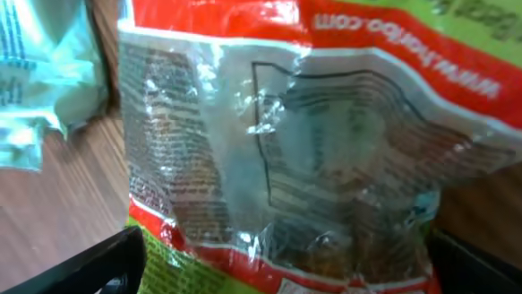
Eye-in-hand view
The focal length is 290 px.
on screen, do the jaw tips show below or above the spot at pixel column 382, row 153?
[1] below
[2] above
1

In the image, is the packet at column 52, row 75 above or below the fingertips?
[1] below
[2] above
2

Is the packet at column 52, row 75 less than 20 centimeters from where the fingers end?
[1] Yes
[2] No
1

